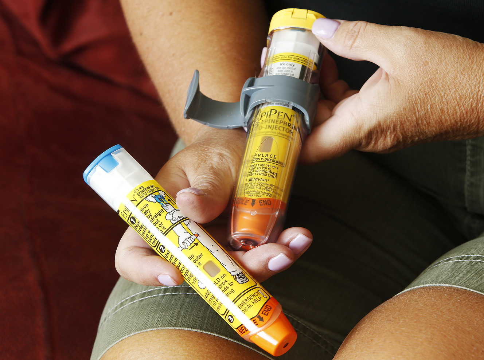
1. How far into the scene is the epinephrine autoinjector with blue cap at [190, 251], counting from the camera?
27.7 centimetres.
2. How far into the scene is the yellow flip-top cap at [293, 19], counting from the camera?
32.3 centimetres.
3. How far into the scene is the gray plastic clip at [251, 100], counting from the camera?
32.1 centimetres.
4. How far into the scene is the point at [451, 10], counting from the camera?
35.4 centimetres.
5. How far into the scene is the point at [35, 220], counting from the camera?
41.3 centimetres.
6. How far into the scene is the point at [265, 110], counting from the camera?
31.4 centimetres.
